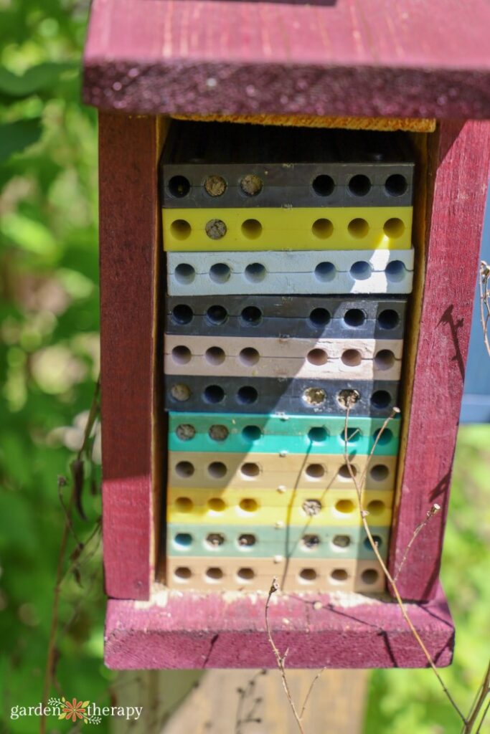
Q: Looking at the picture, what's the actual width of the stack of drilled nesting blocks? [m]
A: 0.103 meters
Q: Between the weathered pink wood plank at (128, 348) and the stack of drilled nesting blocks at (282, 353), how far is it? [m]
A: 0.070 meters
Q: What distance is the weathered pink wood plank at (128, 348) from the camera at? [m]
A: 0.543 meters
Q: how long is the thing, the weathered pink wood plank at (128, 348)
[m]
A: 0.201 meters
